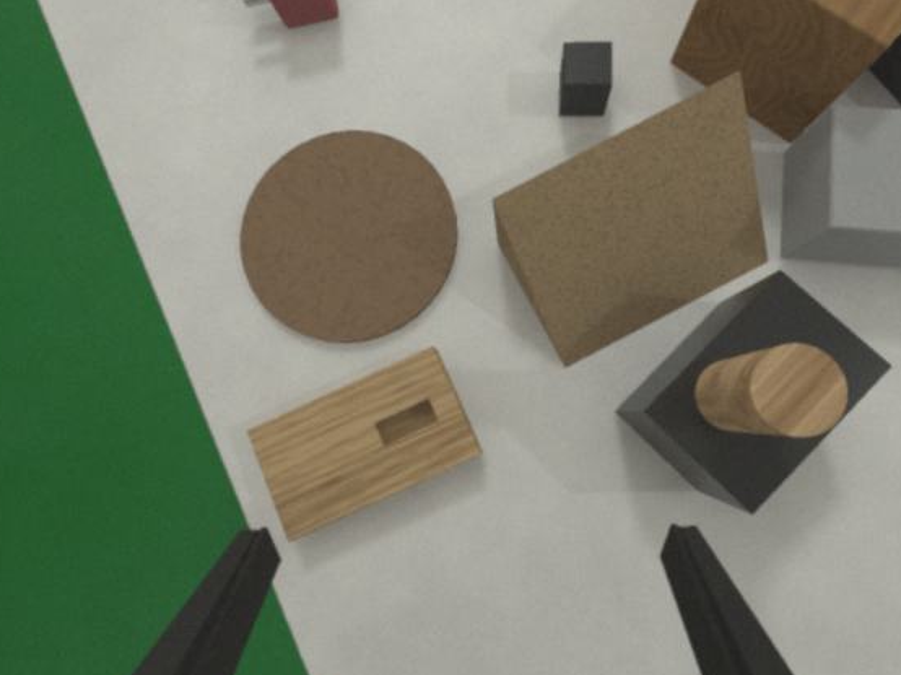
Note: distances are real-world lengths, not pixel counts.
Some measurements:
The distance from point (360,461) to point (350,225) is 109 mm.
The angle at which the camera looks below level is 77°.
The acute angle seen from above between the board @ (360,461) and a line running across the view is 24°.
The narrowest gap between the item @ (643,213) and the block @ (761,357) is 6 mm.
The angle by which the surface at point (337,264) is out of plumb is 90°.
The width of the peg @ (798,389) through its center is 24 mm.
